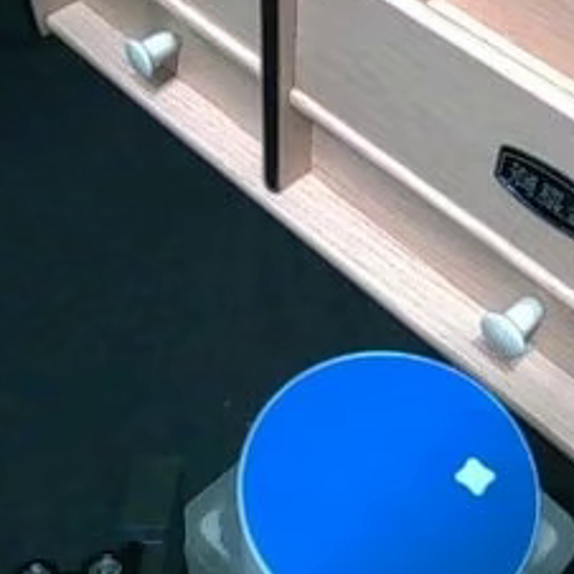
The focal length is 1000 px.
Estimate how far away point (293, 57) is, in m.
0.250
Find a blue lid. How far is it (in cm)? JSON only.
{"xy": [387, 473], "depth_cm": 17.8}
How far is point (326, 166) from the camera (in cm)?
27.9
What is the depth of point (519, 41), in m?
0.271
